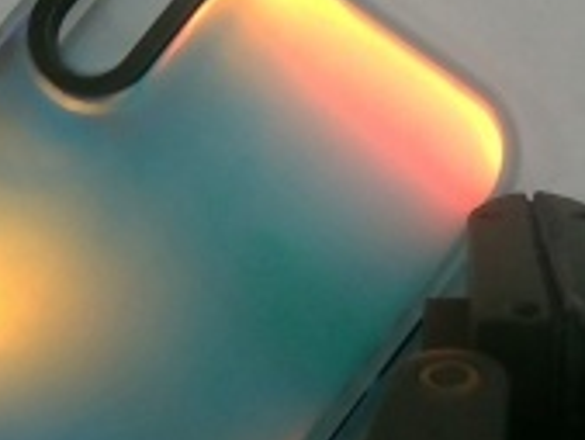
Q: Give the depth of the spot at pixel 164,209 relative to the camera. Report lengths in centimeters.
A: About 12.3 cm from the camera.
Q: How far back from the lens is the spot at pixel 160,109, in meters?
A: Around 0.124 m.
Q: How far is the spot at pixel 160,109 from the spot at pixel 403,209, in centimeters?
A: Estimated: 4.1 cm.
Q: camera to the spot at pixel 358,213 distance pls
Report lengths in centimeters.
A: Somewhere near 11.4 cm.
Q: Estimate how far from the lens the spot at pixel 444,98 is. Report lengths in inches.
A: 4.4 in or so.
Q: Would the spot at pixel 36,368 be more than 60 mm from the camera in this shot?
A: Yes.
